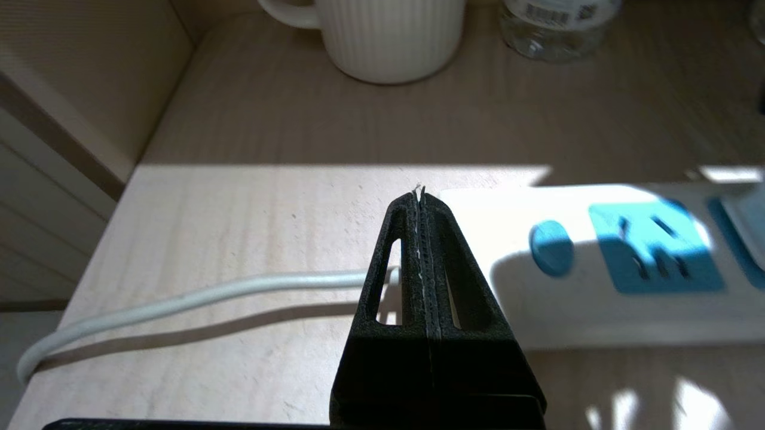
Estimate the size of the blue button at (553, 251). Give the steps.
True size ≈ 2.7 cm
Endpoints: (539, 223), (565, 274)
Apparent size = √((565 − 539)² + (274 − 223)²) = 57 px
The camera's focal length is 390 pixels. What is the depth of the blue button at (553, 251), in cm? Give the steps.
Distance from the camera = focal length × true size ÷ apparent size = 390 × 2.7 ÷ 57 = 18.5 cm
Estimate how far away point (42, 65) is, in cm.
17.8
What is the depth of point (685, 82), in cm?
24.6
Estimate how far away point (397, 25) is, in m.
0.210
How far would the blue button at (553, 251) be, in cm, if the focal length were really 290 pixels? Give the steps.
Distance from the camera = focal length × true size ÷ apparent size = 290 × 2.7 ÷ 57 = 13.7 cm
